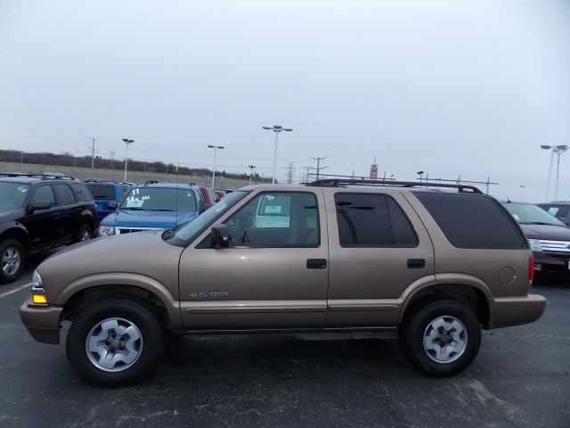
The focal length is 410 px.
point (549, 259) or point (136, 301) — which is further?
point (549, 259)

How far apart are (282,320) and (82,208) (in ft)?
24.6

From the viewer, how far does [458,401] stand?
11.3 ft

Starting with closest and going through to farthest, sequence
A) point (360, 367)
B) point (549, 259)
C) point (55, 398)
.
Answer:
point (55, 398)
point (360, 367)
point (549, 259)

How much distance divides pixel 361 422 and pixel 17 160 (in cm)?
8576

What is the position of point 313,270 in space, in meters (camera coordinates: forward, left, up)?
(3.61, -0.25, -0.50)

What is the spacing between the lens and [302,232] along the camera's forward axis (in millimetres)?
3795

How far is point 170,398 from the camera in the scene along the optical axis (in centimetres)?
332

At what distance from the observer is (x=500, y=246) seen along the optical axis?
394cm

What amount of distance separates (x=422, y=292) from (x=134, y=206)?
20.2ft

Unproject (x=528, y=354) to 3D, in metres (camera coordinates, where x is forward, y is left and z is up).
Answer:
(4.57, -2.71, -1.56)

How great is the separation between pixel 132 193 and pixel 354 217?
237 inches

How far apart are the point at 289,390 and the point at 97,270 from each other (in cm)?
190

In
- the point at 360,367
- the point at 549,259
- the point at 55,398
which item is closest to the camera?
the point at 55,398

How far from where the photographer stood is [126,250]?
3537 mm

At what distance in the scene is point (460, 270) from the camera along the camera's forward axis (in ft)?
12.5

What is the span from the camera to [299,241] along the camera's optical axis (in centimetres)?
374

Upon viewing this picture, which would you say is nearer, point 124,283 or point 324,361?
point 124,283

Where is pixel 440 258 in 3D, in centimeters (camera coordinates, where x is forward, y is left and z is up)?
(380, -144, -41)

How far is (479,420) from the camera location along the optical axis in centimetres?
317

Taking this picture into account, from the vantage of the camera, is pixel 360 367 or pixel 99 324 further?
pixel 360 367

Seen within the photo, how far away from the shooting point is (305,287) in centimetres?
360

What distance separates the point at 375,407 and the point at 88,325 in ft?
7.95
